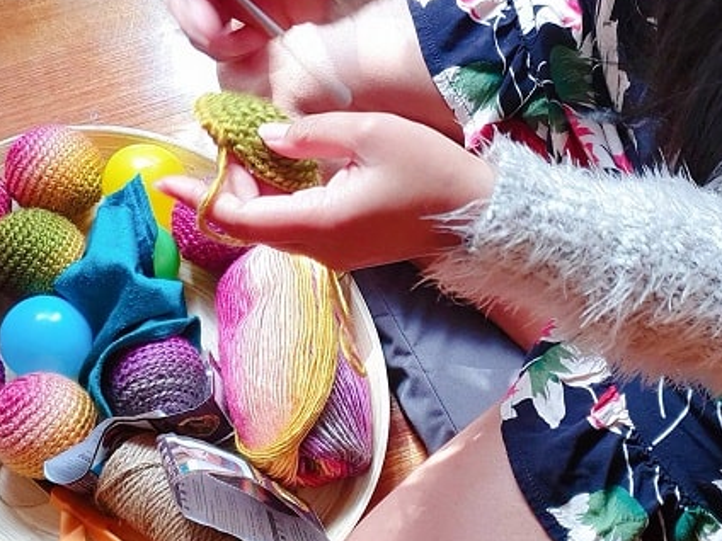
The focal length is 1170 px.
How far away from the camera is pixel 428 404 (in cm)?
100

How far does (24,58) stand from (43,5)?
7 cm

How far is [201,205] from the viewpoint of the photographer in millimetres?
654

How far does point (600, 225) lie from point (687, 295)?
0.18 ft

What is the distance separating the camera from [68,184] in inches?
39.8

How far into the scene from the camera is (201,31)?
0.72 metres

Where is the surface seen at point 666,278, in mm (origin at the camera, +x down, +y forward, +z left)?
(4, 583, -153)

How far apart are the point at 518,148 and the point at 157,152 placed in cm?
52

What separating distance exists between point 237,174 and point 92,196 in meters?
0.37

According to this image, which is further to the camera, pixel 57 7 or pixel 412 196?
pixel 57 7

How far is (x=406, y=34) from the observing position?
920mm

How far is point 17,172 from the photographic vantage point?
1.01 metres

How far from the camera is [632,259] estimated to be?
0.58 metres

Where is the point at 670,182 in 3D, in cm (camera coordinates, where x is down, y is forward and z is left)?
(-5, 61, -16)

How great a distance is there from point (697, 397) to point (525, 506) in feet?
0.43

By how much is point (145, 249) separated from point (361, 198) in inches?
17.2

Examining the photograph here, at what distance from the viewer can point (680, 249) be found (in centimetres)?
59

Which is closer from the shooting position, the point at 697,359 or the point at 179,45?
the point at 697,359

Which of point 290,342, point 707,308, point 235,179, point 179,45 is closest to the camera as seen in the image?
point 707,308

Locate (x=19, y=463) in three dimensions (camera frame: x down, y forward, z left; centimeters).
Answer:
(15, 91, 26)

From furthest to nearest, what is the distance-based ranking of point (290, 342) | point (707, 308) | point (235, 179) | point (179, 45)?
point (179, 45) → point (290, 342) → point (235, 179) → point (707, 308)

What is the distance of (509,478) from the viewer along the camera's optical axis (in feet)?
2.54

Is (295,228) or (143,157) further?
(143,157)
